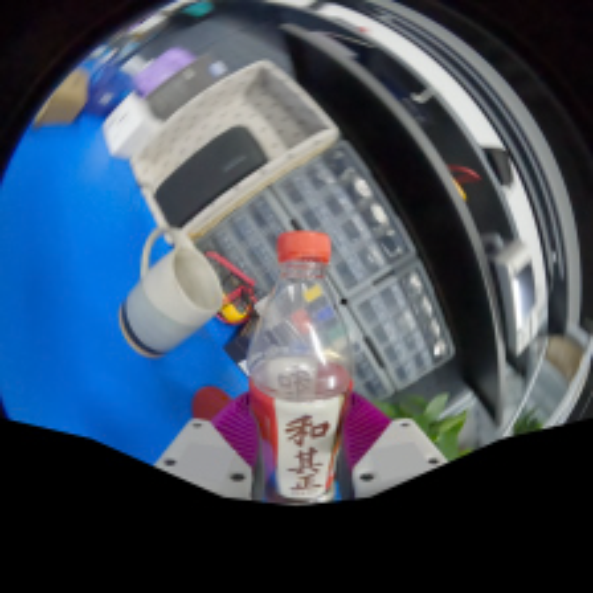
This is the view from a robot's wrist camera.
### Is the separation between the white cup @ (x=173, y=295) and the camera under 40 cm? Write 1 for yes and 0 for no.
1

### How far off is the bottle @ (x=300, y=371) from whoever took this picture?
9.5 cm

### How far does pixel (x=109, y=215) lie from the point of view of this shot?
23.8 cm

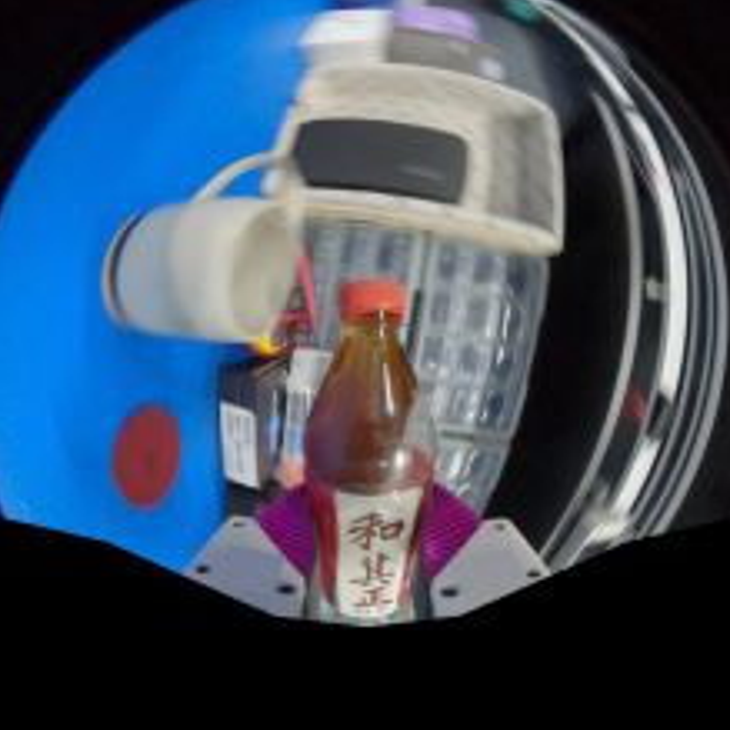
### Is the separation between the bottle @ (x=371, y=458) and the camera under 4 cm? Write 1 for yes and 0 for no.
0

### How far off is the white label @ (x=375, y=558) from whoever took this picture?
10.2 cm

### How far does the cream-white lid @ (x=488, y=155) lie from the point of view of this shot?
30.6 cm

